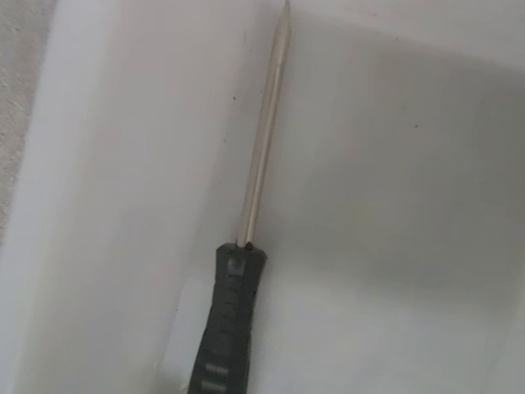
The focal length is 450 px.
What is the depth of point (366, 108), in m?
0.141
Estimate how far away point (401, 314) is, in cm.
14.2
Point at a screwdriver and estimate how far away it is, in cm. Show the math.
Pixel: (219, 376)
Edge pixels: (217, 249), (265, 256)
Span in pixels = √((265 − 217)² + (256 − 249)²) = 49 px
Physical span ≈ 1.6 cm
Depth = focal length × physical span ÷ span in pixels = 450 × 1.6 ÷ 49 = 14.7 cm
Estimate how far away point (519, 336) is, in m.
0.135
